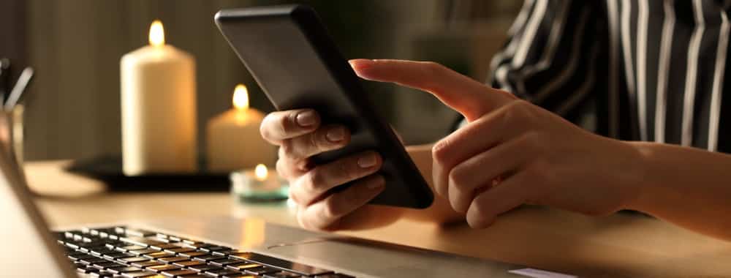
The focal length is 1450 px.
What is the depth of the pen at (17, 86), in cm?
133.0
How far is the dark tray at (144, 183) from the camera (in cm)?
135.1
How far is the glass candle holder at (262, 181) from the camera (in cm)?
127.5
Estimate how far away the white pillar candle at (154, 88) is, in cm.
138.9
